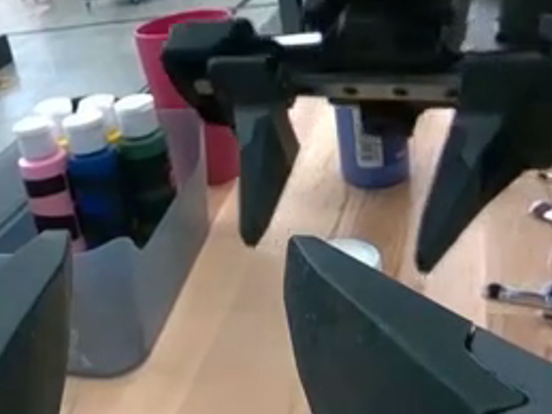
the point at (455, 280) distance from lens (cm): 41.7
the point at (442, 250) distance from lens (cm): 25.2
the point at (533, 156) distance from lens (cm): 27.8
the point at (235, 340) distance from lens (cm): 38.7
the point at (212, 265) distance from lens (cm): 45.5
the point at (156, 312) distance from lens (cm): 38.1
